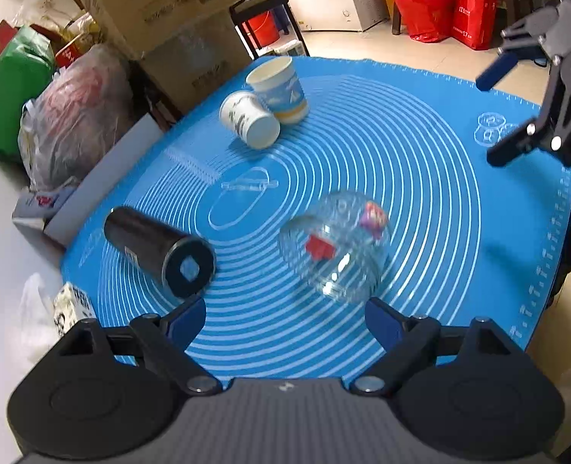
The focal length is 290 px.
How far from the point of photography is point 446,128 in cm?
28.6

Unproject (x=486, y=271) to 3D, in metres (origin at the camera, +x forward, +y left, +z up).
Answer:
(0.193, -0.166, -0.032)

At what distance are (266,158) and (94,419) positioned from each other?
36.1 cm

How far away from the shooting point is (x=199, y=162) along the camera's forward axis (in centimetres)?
43.8

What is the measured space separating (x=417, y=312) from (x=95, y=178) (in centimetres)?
61.6

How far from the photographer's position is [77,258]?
45.6 cm

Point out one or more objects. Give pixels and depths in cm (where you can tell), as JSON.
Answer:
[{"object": "clear glass cup", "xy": [333, 246]}, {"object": "blue paper cup", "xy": [280, 88], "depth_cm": 34.4}, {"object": "white paper cup", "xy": [249, 119], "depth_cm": 35.1}, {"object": "blue mat", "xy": [419, 220], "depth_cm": 24.3}, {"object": "black cylinder flask", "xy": [157, 246], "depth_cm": 26.3}]

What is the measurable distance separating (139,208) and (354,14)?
1.871m

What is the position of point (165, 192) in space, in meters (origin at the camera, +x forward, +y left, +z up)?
(0.434, 0.194, 0.064)

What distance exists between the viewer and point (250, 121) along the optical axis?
35.0cm

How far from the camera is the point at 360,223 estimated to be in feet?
0.588

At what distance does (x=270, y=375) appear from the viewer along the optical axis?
21.9 cm

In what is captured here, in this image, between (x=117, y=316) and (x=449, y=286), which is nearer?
(x=449, y=286)

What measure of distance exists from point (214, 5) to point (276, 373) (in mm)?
656

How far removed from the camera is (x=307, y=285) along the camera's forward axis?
0.831 ft

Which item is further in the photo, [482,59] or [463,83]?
[482,59]

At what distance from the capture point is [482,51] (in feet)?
3.386

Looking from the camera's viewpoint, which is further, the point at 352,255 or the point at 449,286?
the point at 449,286
